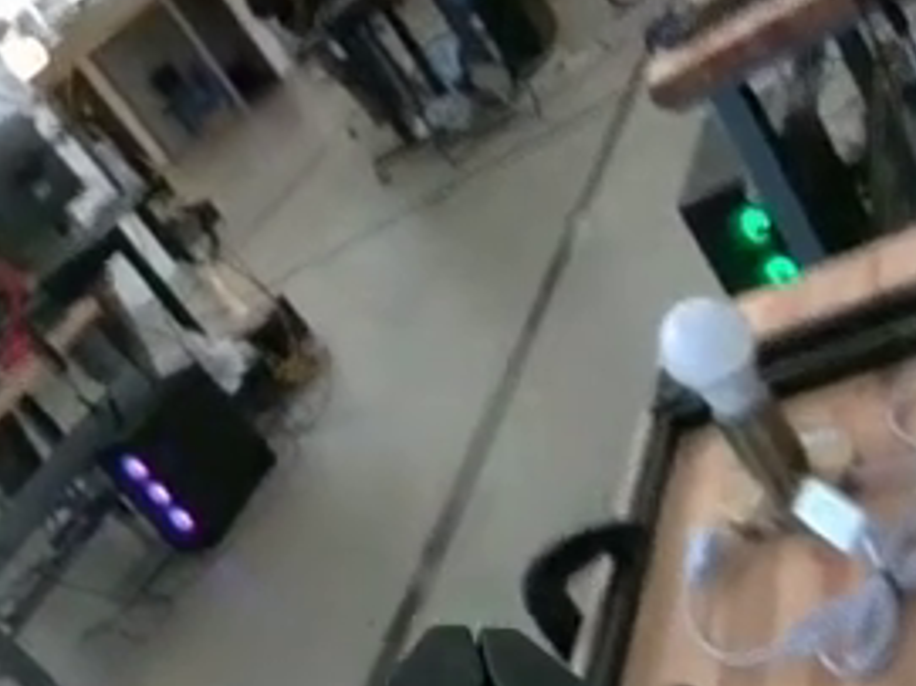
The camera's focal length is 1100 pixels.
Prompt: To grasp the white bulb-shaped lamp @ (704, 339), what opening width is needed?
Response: I'd put it at 5.6 cm.

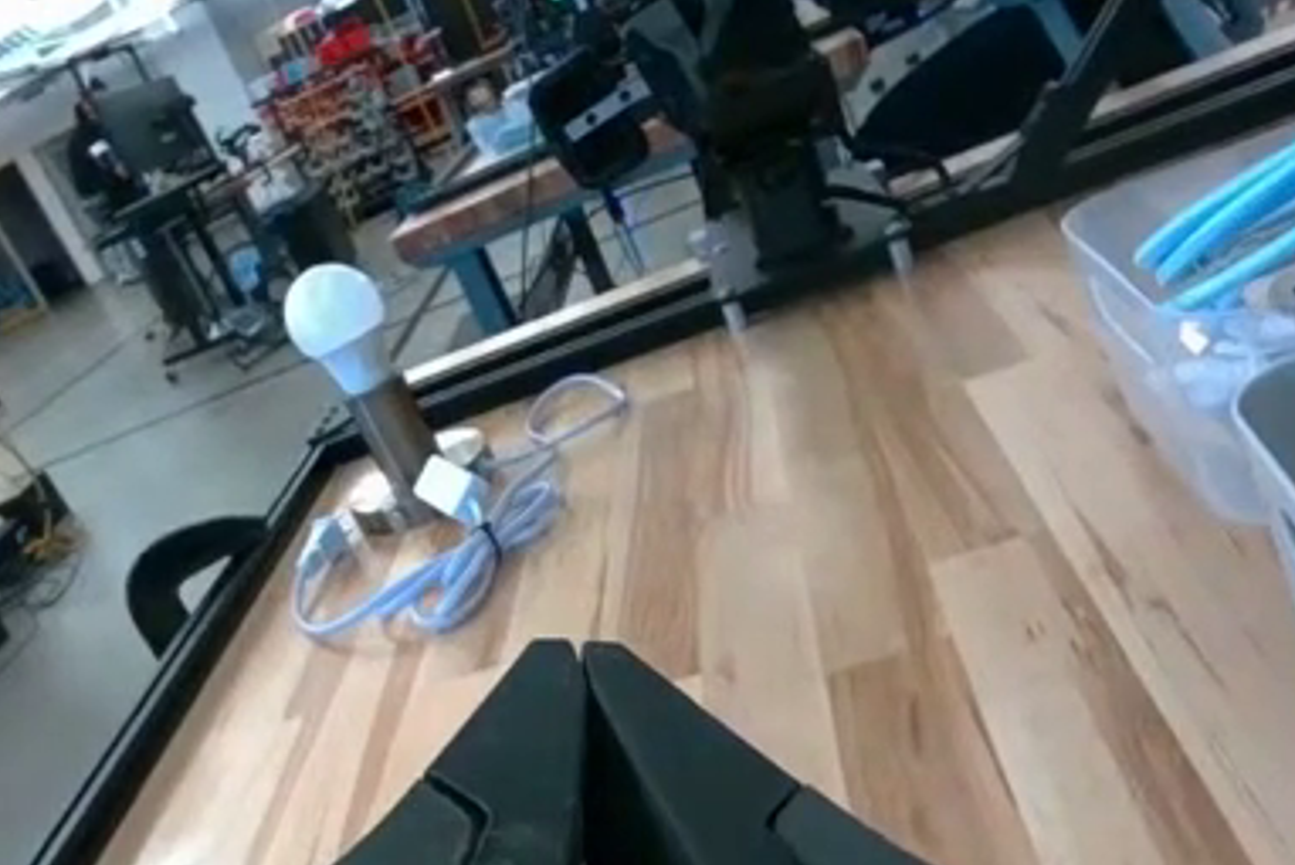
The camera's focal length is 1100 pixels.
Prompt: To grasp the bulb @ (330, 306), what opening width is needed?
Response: I'd put it at 5.5 cm.

